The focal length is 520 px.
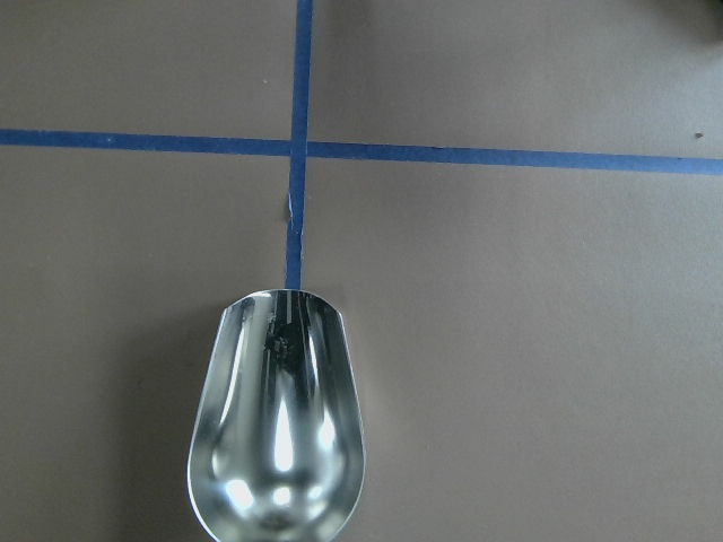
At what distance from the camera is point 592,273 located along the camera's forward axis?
0.336m

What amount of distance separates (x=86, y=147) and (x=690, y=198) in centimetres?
38.8

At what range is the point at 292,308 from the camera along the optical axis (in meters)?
0.322

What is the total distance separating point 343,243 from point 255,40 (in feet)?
0.461

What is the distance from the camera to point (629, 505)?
0.335 metres

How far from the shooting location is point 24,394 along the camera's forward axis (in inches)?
12.76

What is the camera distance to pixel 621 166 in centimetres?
33.8

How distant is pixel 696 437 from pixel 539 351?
117mm

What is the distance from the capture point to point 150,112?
1.078ft

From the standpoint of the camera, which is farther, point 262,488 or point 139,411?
point 139,411

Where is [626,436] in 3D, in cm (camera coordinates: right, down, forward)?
(16.9, 10.8, 33.5)

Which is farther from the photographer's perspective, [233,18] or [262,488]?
[233,18]

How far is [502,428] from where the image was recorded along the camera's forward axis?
1.092 ft

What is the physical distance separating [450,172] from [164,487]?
0.268m

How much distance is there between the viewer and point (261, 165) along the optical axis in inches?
13.01

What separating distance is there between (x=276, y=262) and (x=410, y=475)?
0.524 feet

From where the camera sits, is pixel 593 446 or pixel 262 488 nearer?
pixel 262 488

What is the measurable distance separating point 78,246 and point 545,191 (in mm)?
297

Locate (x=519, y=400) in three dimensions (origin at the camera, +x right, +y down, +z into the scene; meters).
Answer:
(0.100, 0.084, 0.334)

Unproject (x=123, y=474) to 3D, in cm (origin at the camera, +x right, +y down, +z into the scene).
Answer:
(-14.9, 12.8, 32.5)

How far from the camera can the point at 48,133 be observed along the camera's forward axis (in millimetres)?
326
